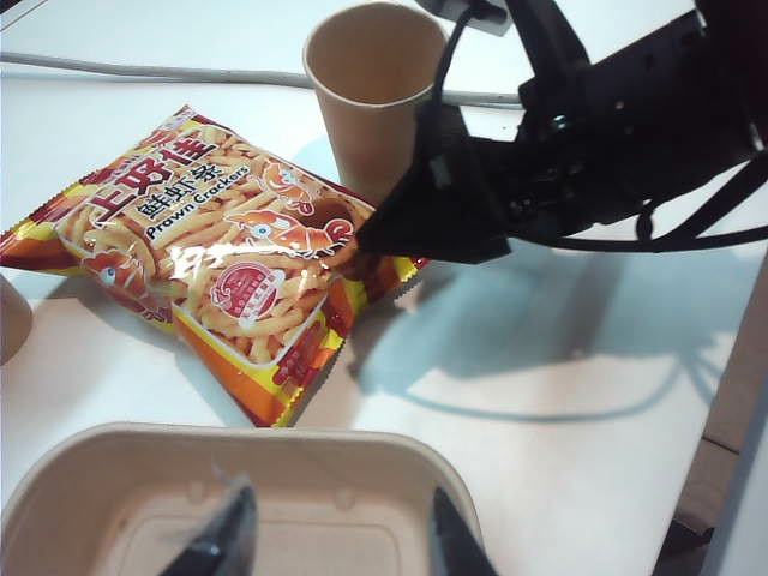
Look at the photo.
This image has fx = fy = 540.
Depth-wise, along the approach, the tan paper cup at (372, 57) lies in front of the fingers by 10 in.
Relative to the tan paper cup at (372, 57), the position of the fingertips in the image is lower.
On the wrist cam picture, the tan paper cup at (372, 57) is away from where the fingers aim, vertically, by 2 in up.
